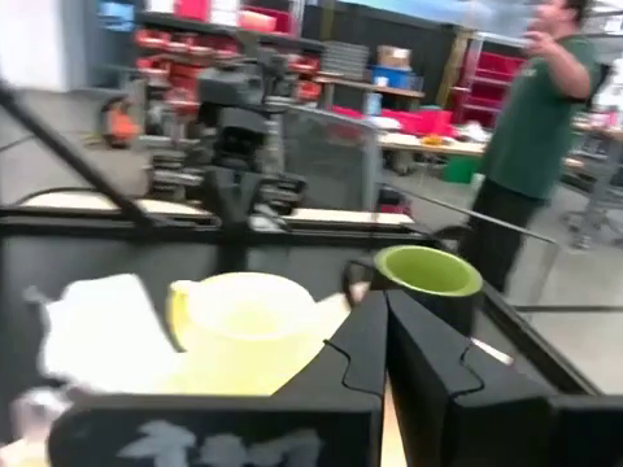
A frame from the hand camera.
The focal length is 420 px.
Which is at less depth: pixel [146, 372] or the green shirt @ [535, 118]? Format: JSON Answer: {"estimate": "pixel [146, 372]"}
How much distance lies between the green shirt @ [535, 118] and pixel [146, 372], point to point? Answer in m. Format: JSON Answer: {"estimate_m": 1.53}
Depth reading at pixel [62, 343]? Answer in m. Format: JSON Answer: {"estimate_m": 0.41}
